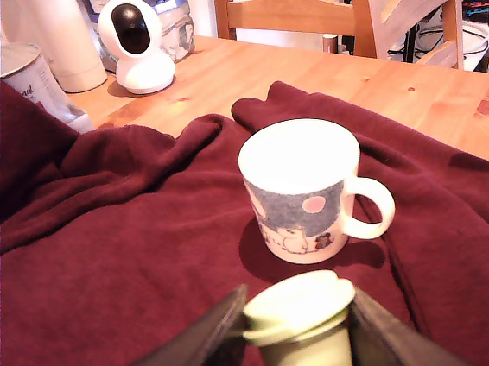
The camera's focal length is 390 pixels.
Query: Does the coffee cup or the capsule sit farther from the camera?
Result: the coffee cup
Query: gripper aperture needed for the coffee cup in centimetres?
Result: 7.7 cm
